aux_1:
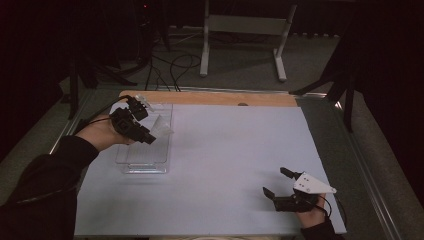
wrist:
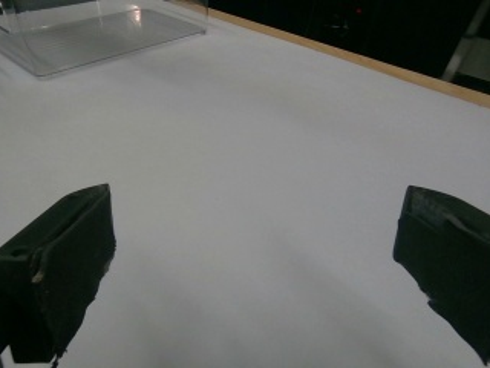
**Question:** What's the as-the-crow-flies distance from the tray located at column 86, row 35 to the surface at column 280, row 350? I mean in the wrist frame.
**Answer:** Just about 45.1 cm.

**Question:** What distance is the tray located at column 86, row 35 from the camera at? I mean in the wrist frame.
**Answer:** 42.8 cm.

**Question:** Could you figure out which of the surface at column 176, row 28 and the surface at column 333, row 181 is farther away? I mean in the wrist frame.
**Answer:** The surface at column 176, row 28 is the farther one.

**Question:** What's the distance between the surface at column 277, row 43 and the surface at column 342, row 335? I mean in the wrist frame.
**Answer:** It's about 40.0 cm.

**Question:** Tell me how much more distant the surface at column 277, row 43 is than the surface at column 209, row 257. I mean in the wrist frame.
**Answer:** Approximately 27.4 cm.

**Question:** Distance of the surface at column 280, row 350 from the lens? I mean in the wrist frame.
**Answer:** Roughly 15.3 cm.

